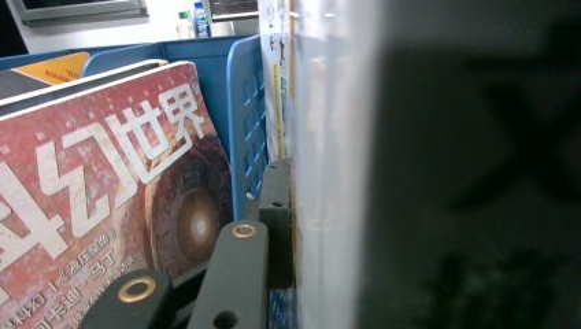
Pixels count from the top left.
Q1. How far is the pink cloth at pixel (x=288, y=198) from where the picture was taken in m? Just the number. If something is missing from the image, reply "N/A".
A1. N/A

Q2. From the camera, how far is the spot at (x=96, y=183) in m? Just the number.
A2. 0.137

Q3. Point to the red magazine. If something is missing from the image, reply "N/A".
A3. (x=103, y=185)

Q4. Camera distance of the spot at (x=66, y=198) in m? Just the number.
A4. 0.124

